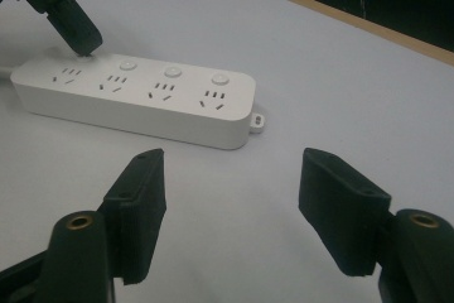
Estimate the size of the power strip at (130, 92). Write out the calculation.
Physical span: about 21.5 cm
Edge pixels: (13, 71), (263, 116)
Span in pixels = sqrt((263 - 13)^2 + (116 - 71)^2) = 254 px
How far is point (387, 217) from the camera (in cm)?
7.1
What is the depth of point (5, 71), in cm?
26.7
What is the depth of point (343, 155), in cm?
22.0
